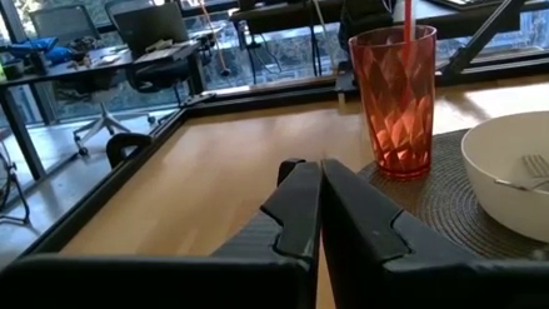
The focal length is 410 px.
### If this photo were printed as a transparency, would the cup appear on the left or right when viewed face-down?
Options: left | right
left

### Should the operator aim the camera further right or left to frame the cup in the middle?
Options: right | left
right

